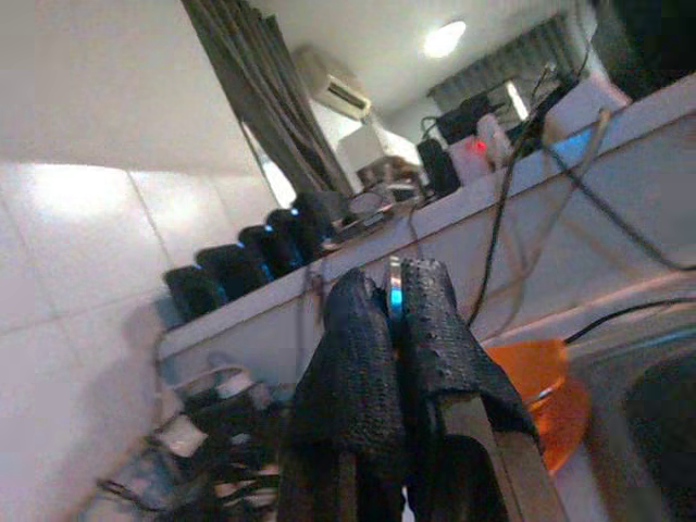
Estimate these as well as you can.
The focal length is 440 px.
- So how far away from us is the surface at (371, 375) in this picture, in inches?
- 2.6in
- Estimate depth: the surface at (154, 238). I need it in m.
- 0.929m
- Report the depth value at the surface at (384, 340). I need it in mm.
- 73mm
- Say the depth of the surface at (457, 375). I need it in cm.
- 6.4cm
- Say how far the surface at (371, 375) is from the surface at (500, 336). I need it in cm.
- 57.1cm
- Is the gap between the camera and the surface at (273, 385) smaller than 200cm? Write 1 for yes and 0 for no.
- 1
